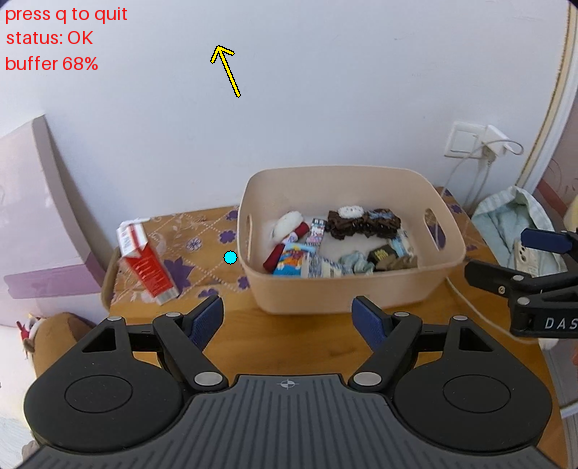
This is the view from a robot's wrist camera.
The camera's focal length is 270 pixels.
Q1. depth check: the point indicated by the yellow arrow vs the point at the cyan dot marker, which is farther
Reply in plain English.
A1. The point at the cyan dot marker sits farther back.

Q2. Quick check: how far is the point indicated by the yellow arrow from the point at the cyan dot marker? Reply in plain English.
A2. Around 35.2 cm, point to point.

